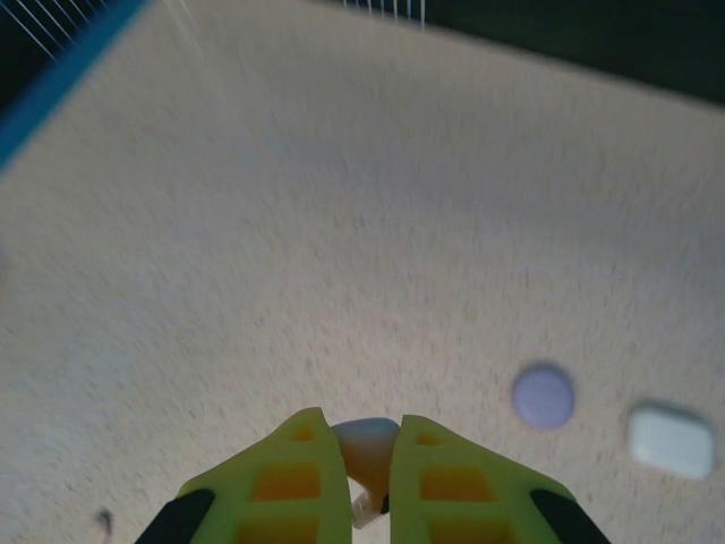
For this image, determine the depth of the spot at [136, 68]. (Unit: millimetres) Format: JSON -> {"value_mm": 575}
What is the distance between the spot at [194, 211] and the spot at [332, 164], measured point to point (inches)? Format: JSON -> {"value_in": 6.3}
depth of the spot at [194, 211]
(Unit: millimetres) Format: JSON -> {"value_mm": 484}
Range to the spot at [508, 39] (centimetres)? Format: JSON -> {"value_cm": 50.7}
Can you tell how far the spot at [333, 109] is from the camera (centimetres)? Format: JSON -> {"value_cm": 51.3}
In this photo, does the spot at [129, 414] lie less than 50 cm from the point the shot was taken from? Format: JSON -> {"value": true}
